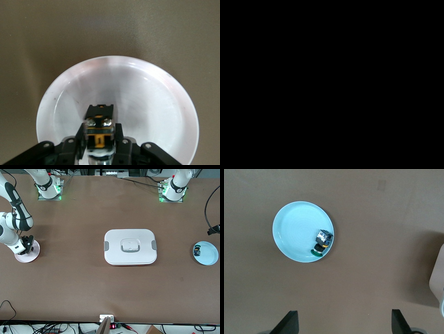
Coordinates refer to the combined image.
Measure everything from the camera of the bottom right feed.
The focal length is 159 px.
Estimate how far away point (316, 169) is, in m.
0.447
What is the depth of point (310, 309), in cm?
56.4
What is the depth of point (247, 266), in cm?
52.3
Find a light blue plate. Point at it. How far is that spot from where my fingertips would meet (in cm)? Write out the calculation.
Where the fingertips would meet: pixel (346, 312), depth ≈ 16.4 cm
Light blue plate: pixel (293, 230), depth ≈ 49.0 cm
Ahead = object depth - fingertip depth = 49.0 - 16.4 = 32.6 cm
Right of the fingertips ≈ -18.3 cm
Down from the fingertips ≈ -13.1 cm
Straight-line distance = sqrt(ahead^2 + right^2 + down^2) = sqrt(32.6^2 + (-18.3)^2 + (-13.1)^2) = 39.6 cm
